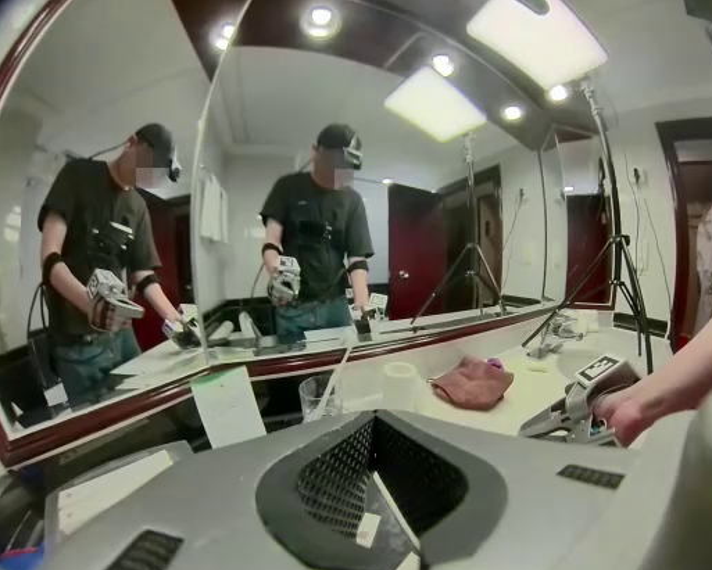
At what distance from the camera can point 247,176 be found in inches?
62.04

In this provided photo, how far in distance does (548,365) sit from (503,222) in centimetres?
135.8

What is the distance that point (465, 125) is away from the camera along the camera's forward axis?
2.731 feet

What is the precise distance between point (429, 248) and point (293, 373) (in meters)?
1.969

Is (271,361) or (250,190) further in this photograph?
(250,190)

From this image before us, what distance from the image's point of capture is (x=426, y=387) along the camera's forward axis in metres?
0.462

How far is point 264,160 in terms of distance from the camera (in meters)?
1.619

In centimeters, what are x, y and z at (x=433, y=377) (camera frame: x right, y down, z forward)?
(20.6, 24.7, 50.0)

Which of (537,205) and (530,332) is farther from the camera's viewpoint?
(537,205)

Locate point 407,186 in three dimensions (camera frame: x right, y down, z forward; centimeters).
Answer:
(49.1, -97.6, 193.9)

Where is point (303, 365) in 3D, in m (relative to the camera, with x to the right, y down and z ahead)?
(-0.103, 0.154, 0.380)

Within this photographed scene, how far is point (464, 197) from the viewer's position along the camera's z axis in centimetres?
192.5

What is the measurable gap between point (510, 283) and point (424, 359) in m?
1.393

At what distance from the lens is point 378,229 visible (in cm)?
202.1

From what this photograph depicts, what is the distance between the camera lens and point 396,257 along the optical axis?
1922mm

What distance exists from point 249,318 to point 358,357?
3.636ft

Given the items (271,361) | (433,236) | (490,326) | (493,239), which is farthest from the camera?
(433,236)

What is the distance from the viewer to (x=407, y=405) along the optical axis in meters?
0.351

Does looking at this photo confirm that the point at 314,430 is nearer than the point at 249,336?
Yes

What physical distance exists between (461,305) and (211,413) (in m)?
2.488

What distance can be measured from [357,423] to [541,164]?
6.275ft

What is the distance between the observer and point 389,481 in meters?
0.078

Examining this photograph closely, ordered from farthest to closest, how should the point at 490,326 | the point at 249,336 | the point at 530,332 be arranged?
the point at 249,336, the point at 530,332, the point at 490,326
